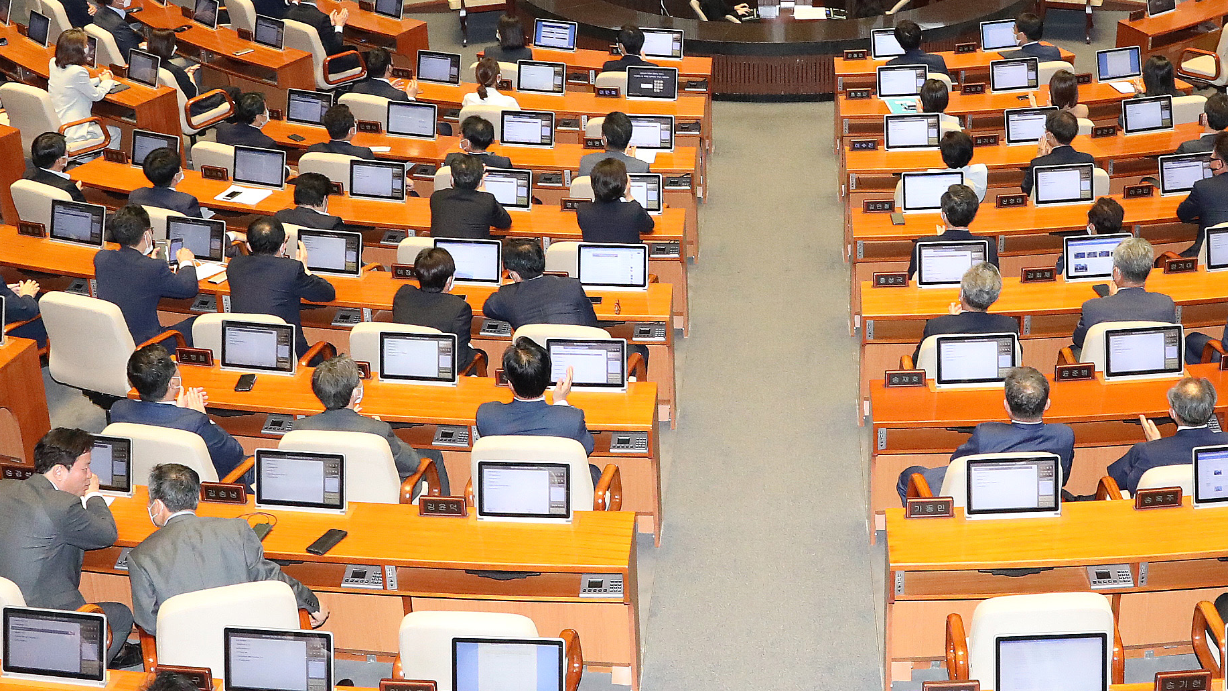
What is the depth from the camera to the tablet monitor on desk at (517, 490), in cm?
755.1
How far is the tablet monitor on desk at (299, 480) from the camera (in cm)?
764.1
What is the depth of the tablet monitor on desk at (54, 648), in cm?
655.1
